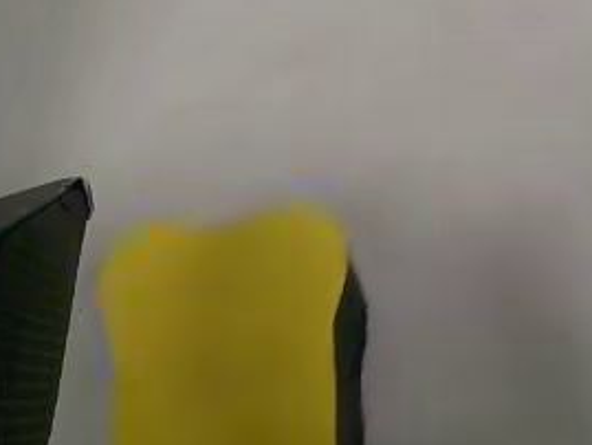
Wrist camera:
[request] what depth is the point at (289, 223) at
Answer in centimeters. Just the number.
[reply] 13.4
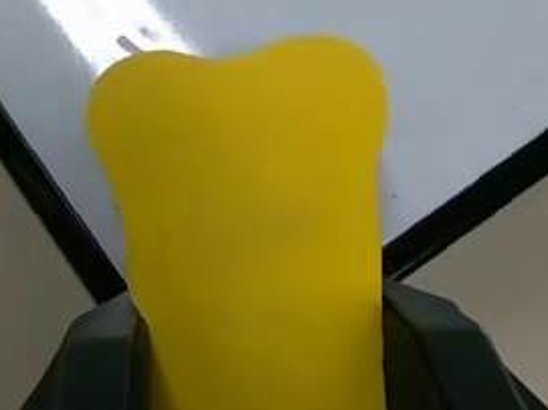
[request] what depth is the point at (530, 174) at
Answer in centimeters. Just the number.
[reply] 11.0
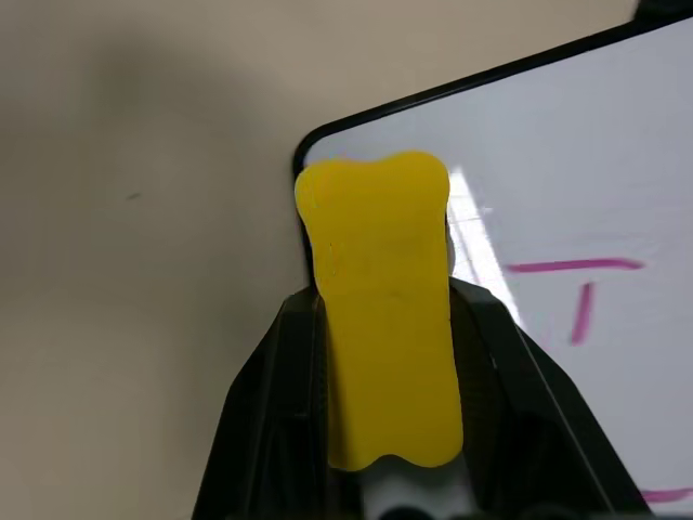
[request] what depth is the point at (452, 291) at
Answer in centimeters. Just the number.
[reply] 9.0
